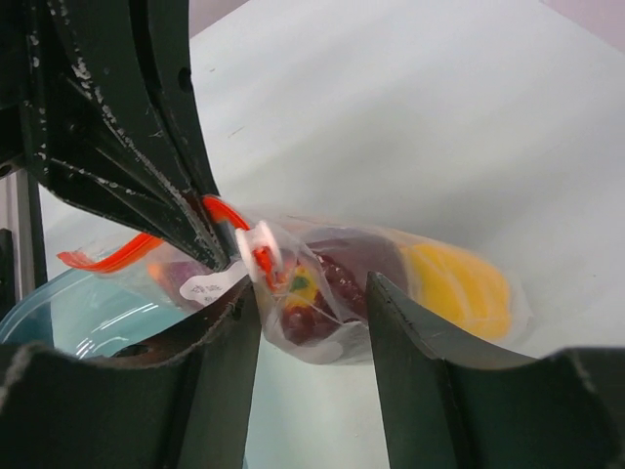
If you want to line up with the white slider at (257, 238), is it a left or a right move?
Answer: Left.
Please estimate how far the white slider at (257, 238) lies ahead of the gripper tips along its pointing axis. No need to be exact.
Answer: 0.02 m.
